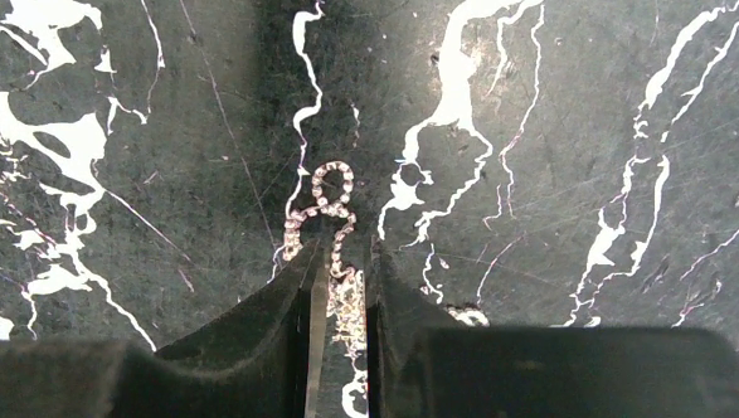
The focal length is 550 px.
Relative to the camera, point [69, 29] sits at a depth of 123 mm.
The distance from the camera to point [681, 214] is 162 mm.
The distance separating point [252, 246] and point [681, 214] is roughly 129 mm.
Point [645, 219] and point [37, 126] differ in depth, and the closer of them is point [37, 126].
The camera depth at point [573, 246] is 168 mm.
The range from the camera to point [252, 246] is 163 mm.
Point [545, 8] has a depth from the camera of 125 mm.
In the real scene, point [69, 29] and point [645, 219] are separated by 163 mm, point to point.
